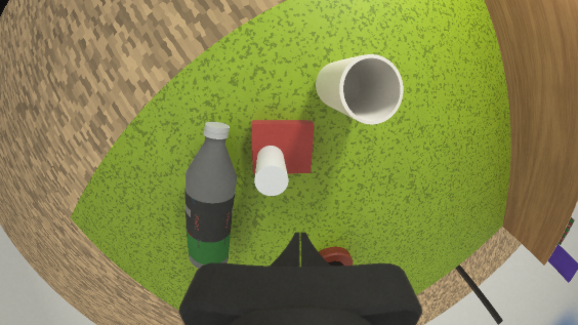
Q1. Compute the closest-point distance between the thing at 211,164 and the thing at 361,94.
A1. ~11.7 cm

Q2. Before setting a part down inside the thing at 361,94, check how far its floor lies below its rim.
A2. ~9.9 cm

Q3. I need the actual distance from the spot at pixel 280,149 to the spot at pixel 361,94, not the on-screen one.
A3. ~13.0 cm

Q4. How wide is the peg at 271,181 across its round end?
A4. ~3.5 cm

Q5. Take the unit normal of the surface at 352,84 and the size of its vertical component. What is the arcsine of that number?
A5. ~90°

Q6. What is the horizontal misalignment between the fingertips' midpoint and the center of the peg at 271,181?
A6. ~2.8 cm

